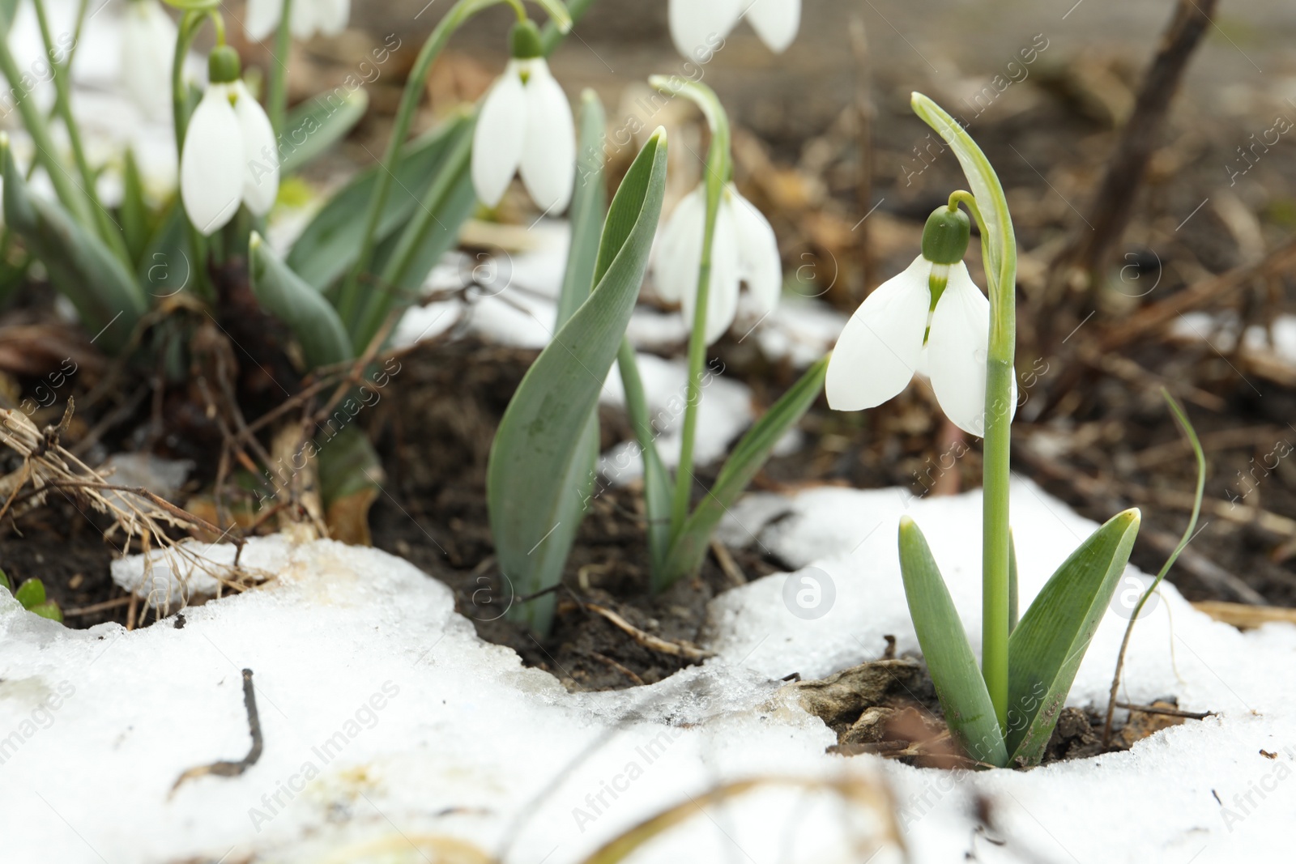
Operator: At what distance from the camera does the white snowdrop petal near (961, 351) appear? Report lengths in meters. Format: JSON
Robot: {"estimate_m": 0.191}
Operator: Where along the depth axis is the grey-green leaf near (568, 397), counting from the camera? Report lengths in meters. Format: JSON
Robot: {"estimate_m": 0.225}
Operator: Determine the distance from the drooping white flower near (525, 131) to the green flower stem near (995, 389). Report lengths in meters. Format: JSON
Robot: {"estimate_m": 0.101}
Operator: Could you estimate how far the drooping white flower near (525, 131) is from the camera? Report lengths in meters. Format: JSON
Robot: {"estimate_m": 0.248}
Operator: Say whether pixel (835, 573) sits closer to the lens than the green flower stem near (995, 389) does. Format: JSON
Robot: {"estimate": false}
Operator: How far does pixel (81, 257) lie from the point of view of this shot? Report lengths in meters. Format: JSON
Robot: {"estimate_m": 0.273}
